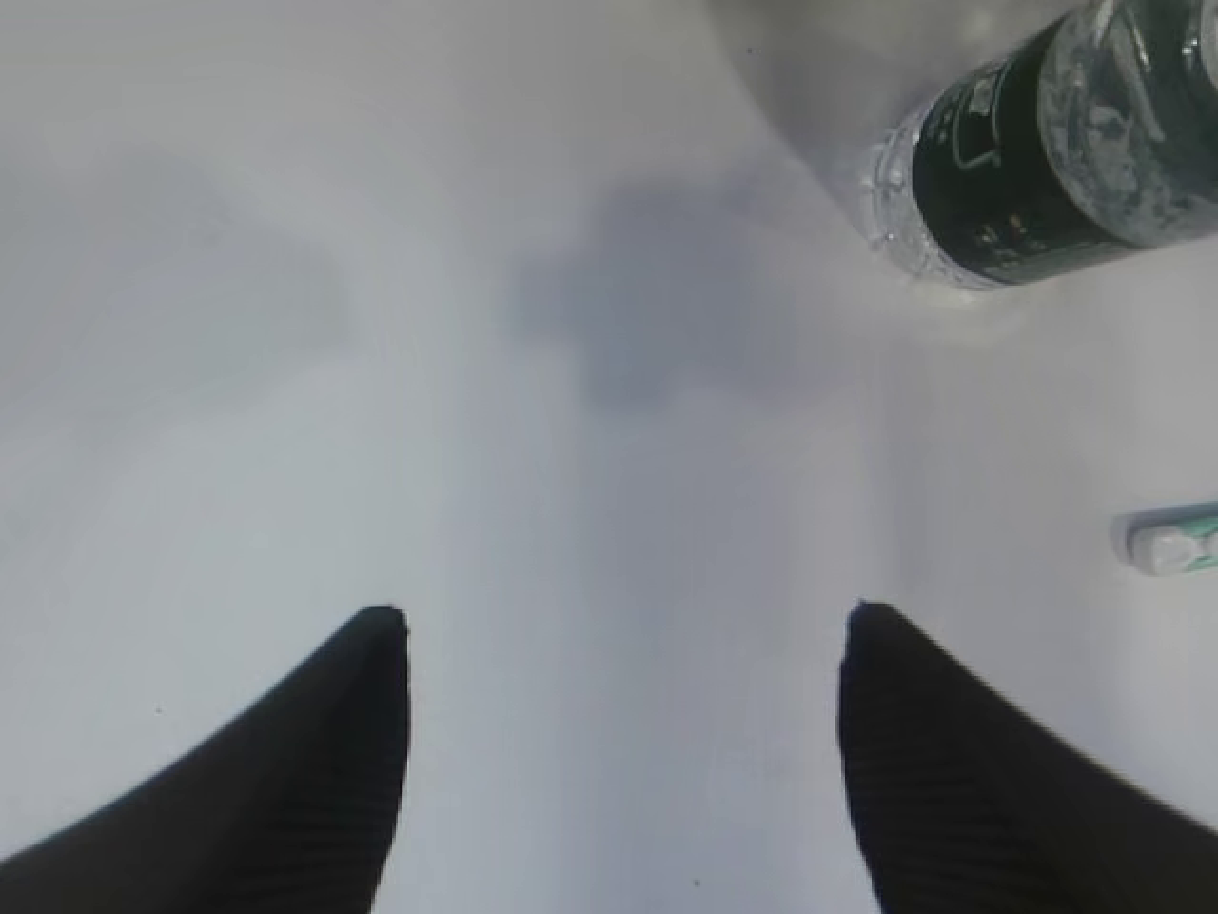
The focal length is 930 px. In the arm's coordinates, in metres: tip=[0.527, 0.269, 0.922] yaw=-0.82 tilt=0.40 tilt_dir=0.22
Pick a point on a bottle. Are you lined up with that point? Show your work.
Bottle: at (1068, 157)
Going straight down, the gripper lands at: (508, 525)
Error right in the image ≈ 0.109 m
Error up in the image ≈ 0.088 m
Image right, in the arm's axes = (cos(yaw), sin(yaw)) = (cos(-0.82), sin(-0.82)) = (0.682, -0.731)
Image up, in the arm's axes = (-sin(yaw), cos(yaw)) = (0.731, 0.682)
Move = error right × image right + error up × image up = 0.109 × (0.682, -0.731) + 0.088 × (0.731, 0.682) = (0.139, -0.020) m
Goal = tip + move = (0.527, 0.269) + (0.139, -0.020) = (0.666, 0.249) m
Length of the move = √(0.139² + (-0.020)²) = 0.140 m
Lined up (within 0.02 m)? 0.140 ≥ 0.02, so no
